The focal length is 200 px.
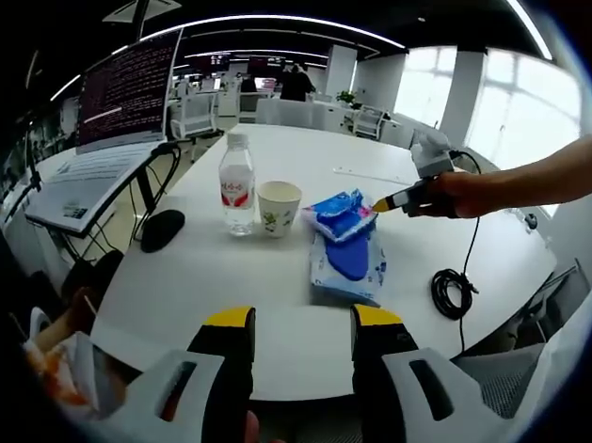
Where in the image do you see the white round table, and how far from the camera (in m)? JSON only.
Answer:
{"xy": [203, 275], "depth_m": 0.266}

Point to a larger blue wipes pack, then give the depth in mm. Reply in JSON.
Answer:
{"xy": [348, 261], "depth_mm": 308}

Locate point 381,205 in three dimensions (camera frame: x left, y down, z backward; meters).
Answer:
(-0.160, -0.030, -0.349)

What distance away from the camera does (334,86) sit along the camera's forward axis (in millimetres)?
4872

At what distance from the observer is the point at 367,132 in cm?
318.9

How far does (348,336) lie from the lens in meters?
0.220

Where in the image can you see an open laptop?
(108,119)

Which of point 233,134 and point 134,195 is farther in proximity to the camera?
point 134,195

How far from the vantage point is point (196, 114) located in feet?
7.037

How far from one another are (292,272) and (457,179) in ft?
0.965

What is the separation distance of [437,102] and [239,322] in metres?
4.245

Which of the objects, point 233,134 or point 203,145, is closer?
point 233,134

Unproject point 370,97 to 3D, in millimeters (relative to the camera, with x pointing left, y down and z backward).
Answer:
(-2178, -3708, -4785)

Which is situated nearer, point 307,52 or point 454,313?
point 454,313

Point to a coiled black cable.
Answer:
(452, 290)

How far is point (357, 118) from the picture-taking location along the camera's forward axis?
306.9 cm

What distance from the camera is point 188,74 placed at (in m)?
2.568

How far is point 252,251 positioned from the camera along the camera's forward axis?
1.039ft

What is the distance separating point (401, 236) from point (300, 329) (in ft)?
0.989

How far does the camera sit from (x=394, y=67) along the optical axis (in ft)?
11.392

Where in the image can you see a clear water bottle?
[237,185]

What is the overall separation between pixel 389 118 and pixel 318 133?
302.7 centimetres

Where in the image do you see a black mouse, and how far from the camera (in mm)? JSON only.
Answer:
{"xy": [163, 229], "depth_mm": 296}
